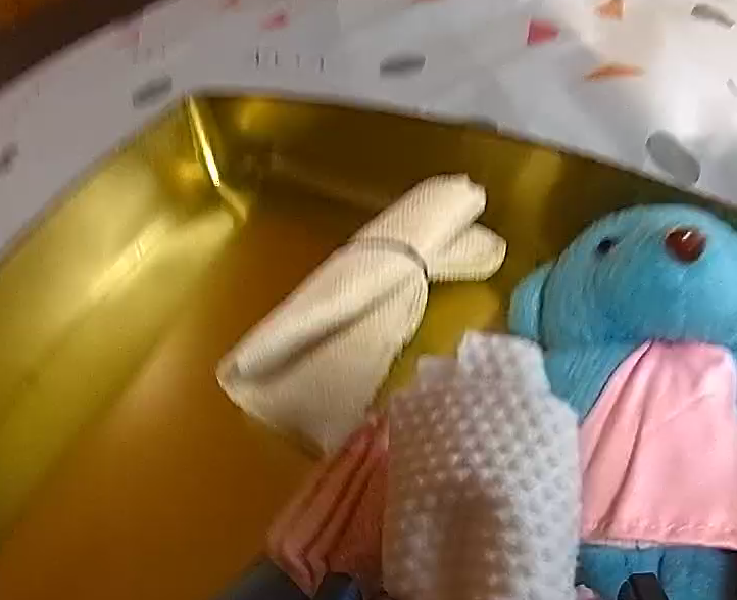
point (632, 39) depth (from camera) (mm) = 342
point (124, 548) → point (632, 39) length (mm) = 376
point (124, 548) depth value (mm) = 186
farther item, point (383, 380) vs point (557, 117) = point (557, 117)
